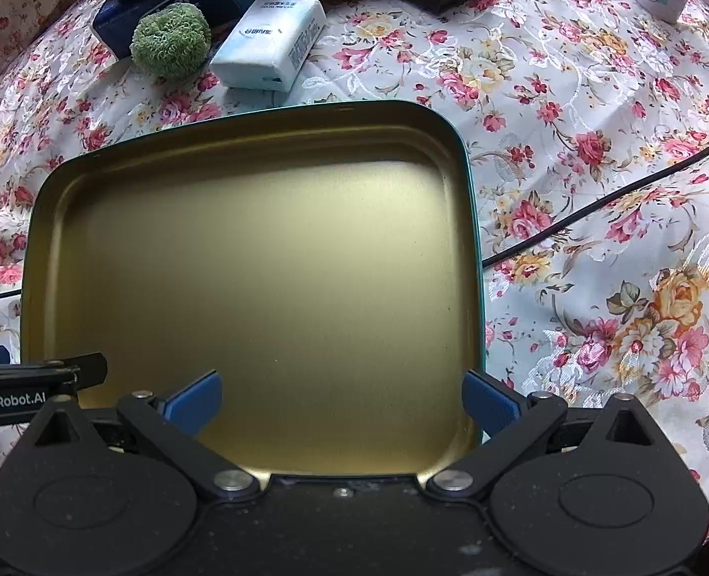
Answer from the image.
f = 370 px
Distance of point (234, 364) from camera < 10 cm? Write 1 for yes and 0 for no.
0

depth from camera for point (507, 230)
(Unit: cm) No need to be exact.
In camera coordinates, point (507, 230) has a depth of 21 cm.

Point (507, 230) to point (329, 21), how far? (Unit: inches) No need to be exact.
The vector from point (507, 230) to point (329, 21) has a length of 8 in.

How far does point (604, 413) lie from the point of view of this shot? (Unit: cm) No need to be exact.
The estimated depth of point (604, 413) from the camera is 7 cm.

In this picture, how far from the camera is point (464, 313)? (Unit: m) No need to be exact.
In this image, the depth of point (464, 313) is roughly 0.20 m.

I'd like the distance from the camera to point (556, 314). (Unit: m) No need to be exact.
The estimated depth of point (556, 314) from the camera is 0.18 m.

